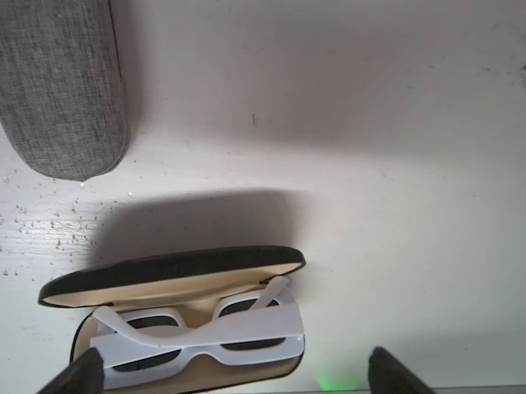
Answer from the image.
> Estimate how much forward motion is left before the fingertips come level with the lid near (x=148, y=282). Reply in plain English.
5.7 centimetres in the pointing direction.
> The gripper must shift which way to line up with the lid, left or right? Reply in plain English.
Left, as far as I can tell.
